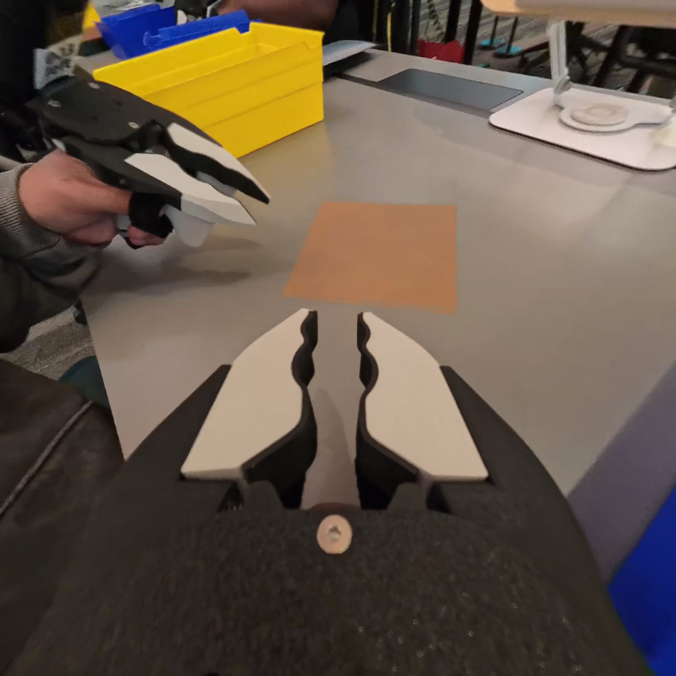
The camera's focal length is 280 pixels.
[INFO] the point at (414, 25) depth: 89.3 cm
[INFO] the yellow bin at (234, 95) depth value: 37.7 cm
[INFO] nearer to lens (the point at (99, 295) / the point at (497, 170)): The point at (99, 295)
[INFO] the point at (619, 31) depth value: 111.7 cm
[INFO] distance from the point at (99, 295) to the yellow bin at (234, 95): 31.0 cm
